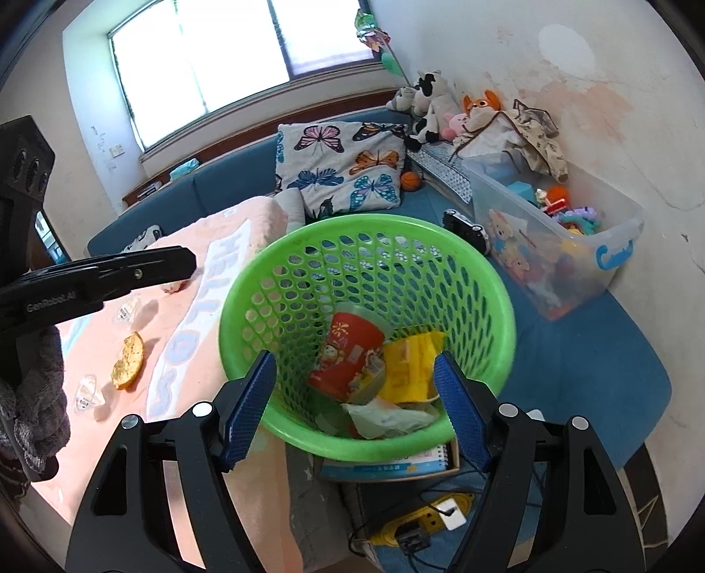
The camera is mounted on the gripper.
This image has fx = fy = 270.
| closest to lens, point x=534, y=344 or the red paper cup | The red paper cup |
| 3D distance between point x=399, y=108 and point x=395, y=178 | 0.394 meters |
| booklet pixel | x=388, y=465 |
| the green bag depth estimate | Not in view |
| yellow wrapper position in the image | x=410, y=370 |
